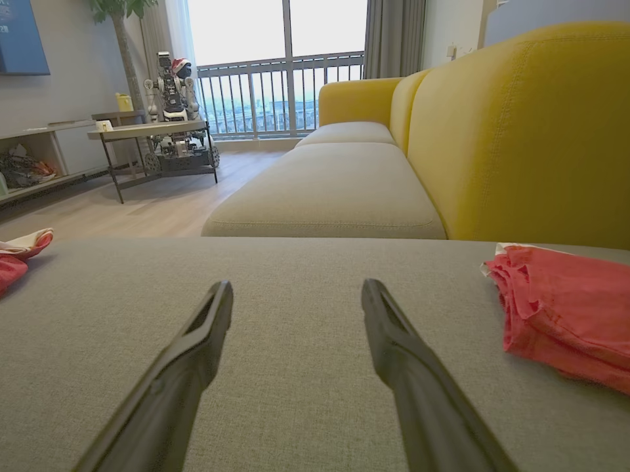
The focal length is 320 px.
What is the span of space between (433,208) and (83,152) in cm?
275.1

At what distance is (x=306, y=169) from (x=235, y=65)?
3545 millimetres

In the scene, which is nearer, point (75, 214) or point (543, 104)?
point (543, 104)

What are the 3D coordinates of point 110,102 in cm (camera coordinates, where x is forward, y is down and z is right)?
(316.9, -133.7, -203.7)

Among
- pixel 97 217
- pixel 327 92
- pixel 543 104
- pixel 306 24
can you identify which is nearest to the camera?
pixel 543 104

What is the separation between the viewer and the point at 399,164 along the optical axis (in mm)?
1156

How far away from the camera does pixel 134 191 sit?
2.430 meters

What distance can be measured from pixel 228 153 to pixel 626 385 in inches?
161.13

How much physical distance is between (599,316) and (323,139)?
1.817m

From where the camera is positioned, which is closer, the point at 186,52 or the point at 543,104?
the point at 543,104

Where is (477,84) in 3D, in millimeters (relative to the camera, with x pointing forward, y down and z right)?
(663, -292, 312)

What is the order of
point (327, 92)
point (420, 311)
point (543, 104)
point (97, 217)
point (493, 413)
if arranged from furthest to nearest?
point (327, 92) → point (97, 217) → point (543, 104) → point (420, 311) → point (493, 413)

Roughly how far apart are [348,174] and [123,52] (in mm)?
3364

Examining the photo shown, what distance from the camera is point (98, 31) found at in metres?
3.009

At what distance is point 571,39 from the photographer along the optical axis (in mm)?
525

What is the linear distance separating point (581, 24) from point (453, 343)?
22.70 inches

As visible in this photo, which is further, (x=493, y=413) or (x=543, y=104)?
(x=543, y=104)

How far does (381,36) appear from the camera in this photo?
3.435 meters

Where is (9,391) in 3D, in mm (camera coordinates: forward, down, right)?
(246, 134, -266)

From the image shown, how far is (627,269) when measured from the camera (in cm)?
31.0

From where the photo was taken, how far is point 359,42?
3708 millimetres

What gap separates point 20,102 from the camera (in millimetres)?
2277

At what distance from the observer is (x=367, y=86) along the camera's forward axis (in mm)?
2799
